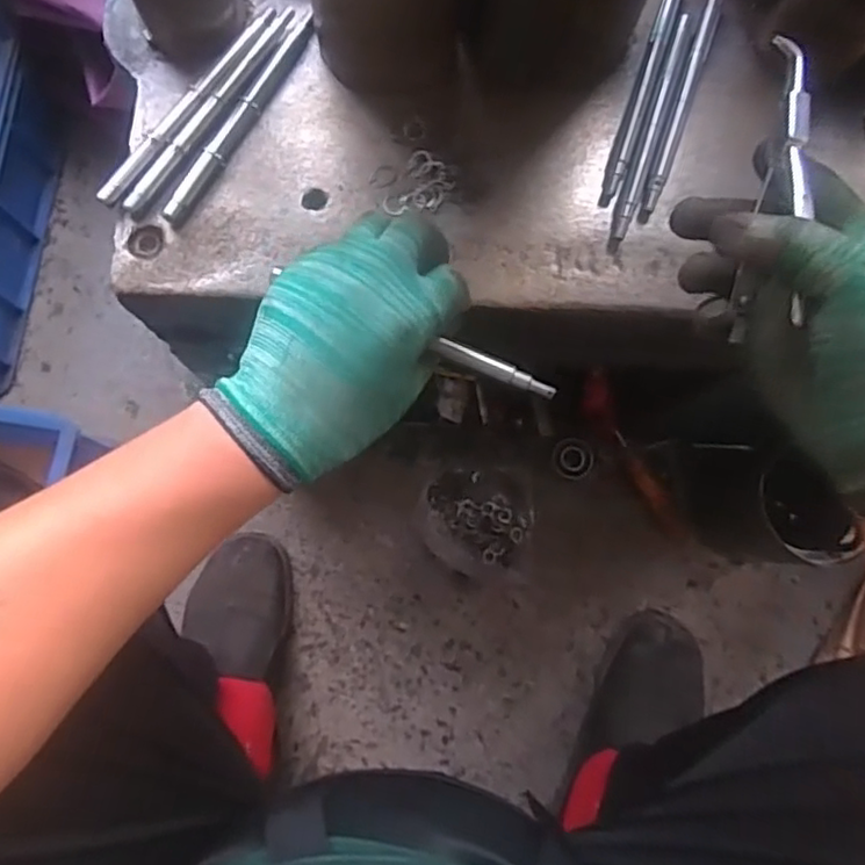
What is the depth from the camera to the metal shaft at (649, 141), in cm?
44.6
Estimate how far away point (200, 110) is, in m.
0.433
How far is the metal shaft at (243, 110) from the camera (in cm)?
43.8
